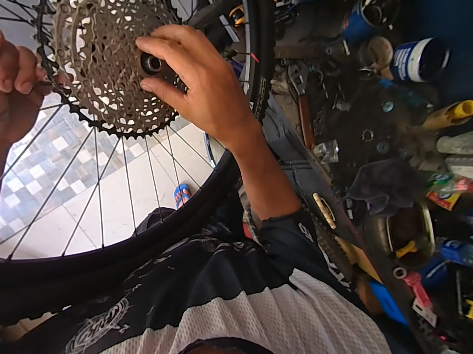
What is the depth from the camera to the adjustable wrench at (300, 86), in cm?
61.5
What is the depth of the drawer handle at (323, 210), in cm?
76.0
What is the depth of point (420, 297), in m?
0.688
